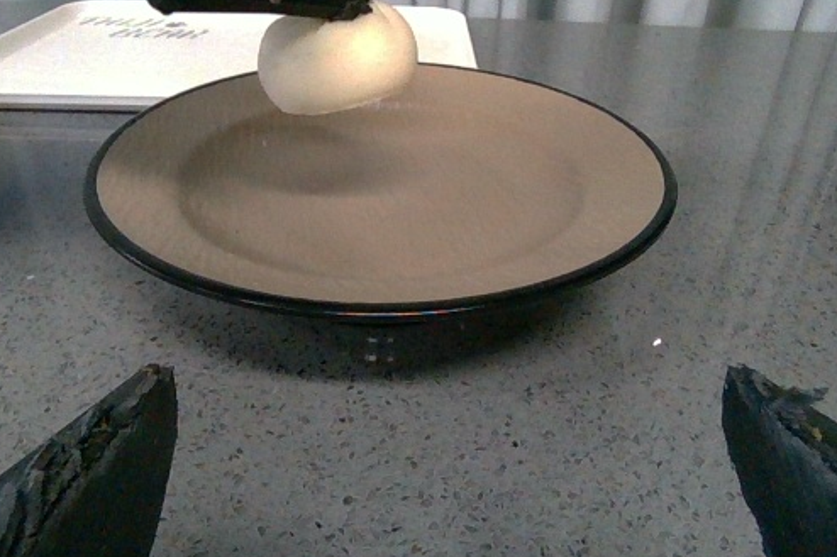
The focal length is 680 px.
Prompt: In image terms, is the needed movement of the cream-white bun at [321, 66] to the left or to the right to align it with the gripper?
Response: right

Prompt: From the camera's view, compared with the cream-white bun at [321, 66], is the round plate at [475, 192] right or left?
Response: right

Prompt: Is a 100 mm forward movement of the gripper going to undershoot the round plate at [475, 192] with the fingertips?
Response: yes

Prompt: With the cream-white bun at [321, 66] as the fixed target, is the round plate at [475, 192] moved down or up in the image?
Response: up

